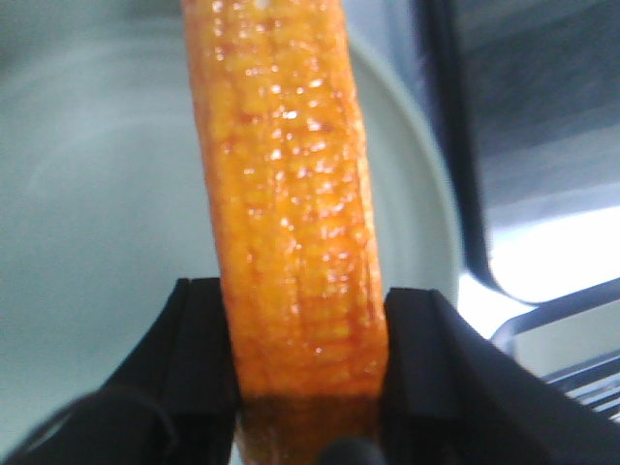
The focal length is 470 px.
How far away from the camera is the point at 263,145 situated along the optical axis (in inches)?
3.21

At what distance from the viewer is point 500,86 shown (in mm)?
150

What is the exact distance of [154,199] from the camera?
161mm

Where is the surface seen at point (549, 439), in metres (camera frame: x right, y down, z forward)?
(0.032, 0.031, 0.065)

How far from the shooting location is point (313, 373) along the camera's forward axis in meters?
0.084

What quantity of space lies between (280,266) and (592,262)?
124 millimetres

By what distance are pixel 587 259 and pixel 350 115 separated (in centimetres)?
11.6

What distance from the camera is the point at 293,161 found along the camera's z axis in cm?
8.2

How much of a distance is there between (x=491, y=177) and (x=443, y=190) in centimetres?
1.5

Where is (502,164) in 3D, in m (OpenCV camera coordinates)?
(0.060, -0.015, 0.151)

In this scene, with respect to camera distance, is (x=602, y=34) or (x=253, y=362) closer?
(x=253, y=362)

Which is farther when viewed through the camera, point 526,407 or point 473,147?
point 473,147

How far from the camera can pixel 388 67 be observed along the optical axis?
0.167 m

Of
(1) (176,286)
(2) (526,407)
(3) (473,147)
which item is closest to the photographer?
(2) (526,407)

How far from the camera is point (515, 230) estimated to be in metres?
0.152

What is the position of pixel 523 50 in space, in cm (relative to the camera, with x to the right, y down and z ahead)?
(6.7, -5.0, 15.1)

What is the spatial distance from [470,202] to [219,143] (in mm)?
97

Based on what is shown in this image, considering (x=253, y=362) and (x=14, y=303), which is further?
(x=14, y=303)

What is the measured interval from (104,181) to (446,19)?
121mm

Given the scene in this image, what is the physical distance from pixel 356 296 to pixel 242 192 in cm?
2.7

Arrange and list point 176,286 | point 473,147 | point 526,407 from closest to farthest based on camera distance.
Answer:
point 526,407
point 176,286
point 473,147

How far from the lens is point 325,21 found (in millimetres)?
84

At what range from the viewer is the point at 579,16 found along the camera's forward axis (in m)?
0.153
